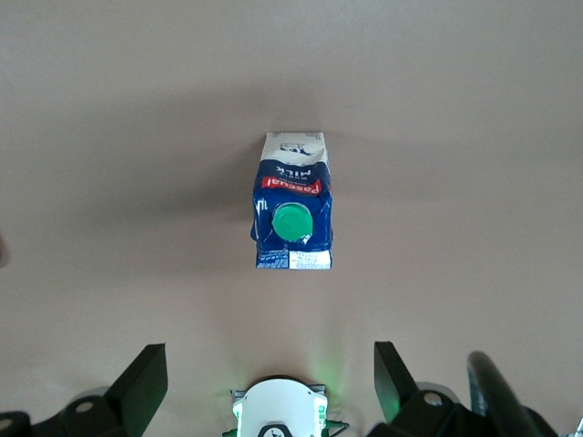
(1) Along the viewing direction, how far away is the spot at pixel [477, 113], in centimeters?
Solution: 45.6 cm
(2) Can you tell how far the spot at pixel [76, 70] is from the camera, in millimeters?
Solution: 430 mm
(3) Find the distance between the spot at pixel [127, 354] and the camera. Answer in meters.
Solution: 0.646 m
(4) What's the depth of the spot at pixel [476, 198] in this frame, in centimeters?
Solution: 51.0 cm
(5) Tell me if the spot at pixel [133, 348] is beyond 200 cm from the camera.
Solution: no
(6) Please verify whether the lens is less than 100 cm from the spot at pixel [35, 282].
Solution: yes
